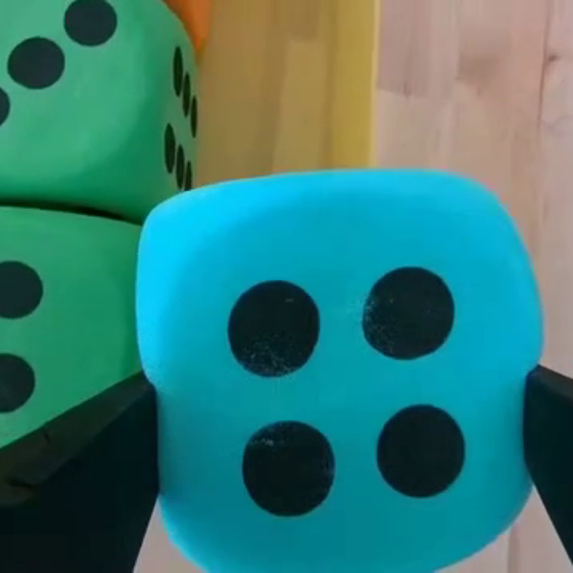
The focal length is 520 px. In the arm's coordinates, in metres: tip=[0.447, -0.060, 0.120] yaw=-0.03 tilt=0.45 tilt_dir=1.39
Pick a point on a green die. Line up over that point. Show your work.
Green die: at (59, 105)
Where the gripper would land: (346, 380)
Gap right in the image ≈ -0.080 m
Gap up in the image ≈ 0.080 m
Image right, in the arm's axes = (cos(yaw), sin(yaw)) = (cos(-0.03), sin(-0.03)) = (1.000, -0.030)
Image up, in the arm's axes = (-sin(yaw), cos(yaw)) = (0.030, 1.000)
Move = gap right × image right + gap up × image up = -0.080 × (1.000, -0.030) + 0.080 × (0.030, 1.000) = (-0.078, 0.082) m
Target = tip + move = (0.447, -0.060) + (-0.078, 0.082) = (0.369, 0.022) m
Length of the move = √((-0.078)² + 0.082²) = 0.113 m
Lined up before moving (within 0.02 m)? 0.113 ≥ 0.02, so no
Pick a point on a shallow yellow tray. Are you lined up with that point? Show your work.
Shallow yellow tray: at (288, 58)
Where the gripper would land: (346, 380)
Gap right in the image ≈ -0.006 m
Gap up in the image ≈ 0.148 m
Image right, in the arm's axes = (cos(yaw), sin(yaw)) = (cos(-0.03), sin(-0.03)) = (1.000, -0.030)
Image up, in the arm's axes = (-sin(yaw), cos(yaw)) = (0.030, 1.000)
Move = gap right × image right + gap up × image up = -0.006 × (1.000, -0.030) + 0.148 × (0.030, 1.000) = (-0.002, 0.148) m
Target = tip + move = (0.447, -0.060) + (-0.002, 0.148) = (0.445, 0.088) m
Length of the move = √((-0.002)² + 0.148²) = 0.148 m
Lined up (within 0.02 m)? 0.148 ≥ 0.02, so no
